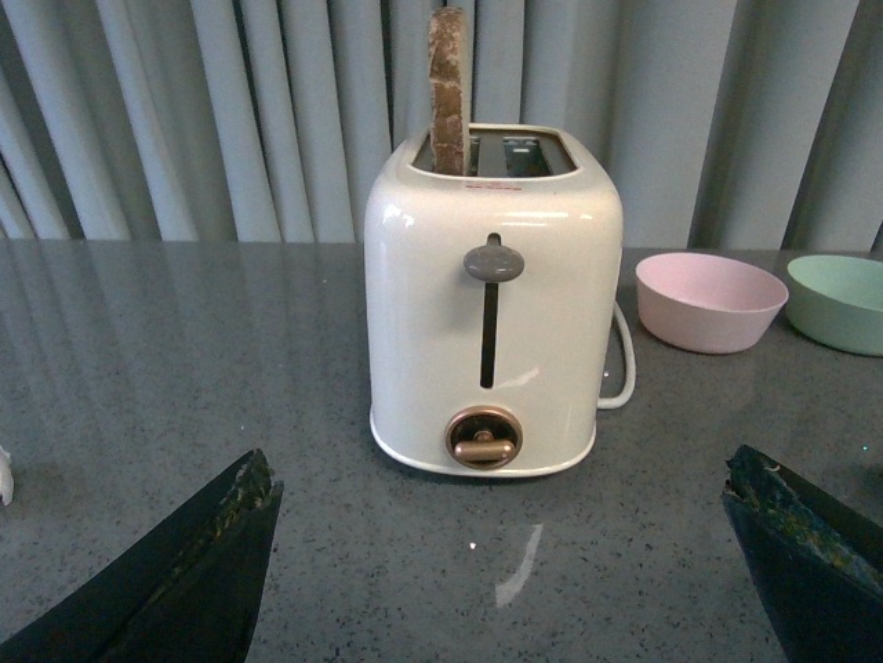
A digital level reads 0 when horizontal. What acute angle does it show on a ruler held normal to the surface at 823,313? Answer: Roughly 16°.
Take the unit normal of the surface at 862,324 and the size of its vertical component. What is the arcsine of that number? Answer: Roughly 17°.
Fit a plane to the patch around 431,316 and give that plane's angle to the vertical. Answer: Roughly 3°.
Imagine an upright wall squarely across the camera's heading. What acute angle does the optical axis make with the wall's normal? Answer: Roughly 28°.
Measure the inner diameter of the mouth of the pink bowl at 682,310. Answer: Roughly 0.115 meters.
